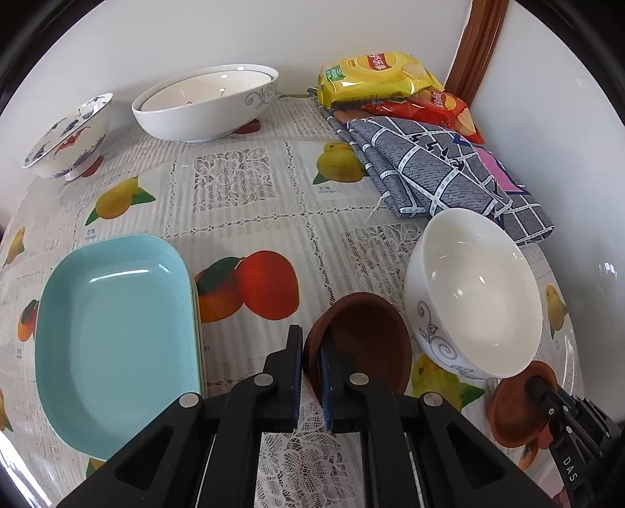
Input: The wide white bowl located at (207, 105) — depth (centimeters)?
Output: 17.8 cm or so.
Input: camera to the dark brown saucer located at (365, 340) distance pls
Use centimeters.
Output: 13.3 cm or so.
Input: does the surface at (305, 433) exceed 21 cm in distance from the camera
(yes/no)
Output: no
Input: Work out how far the bench located at (242, 187) is from the camera's viewpoint. Use centimeters.
Output: I'd estimate 21.1 cm.
Input: Determine whether the surface at (300, 105) is positioned farther from the camera than the stacked blue dishes located at (113, 336). (yes/no)
Output: yes
Input: depth from camera for the surface at (457, 290)
Use centimeters.
Output: 17.8 cm.
Input: Checking: how far is the surface at (457, 290) from the dark brown saucer located at (365, 340) (centimeters)?
Output: 10.8 cm or so.
Input: Quick one: depth of the surface at (456, 296) (centimeters)?
Output: 17.7 cm from the camera.
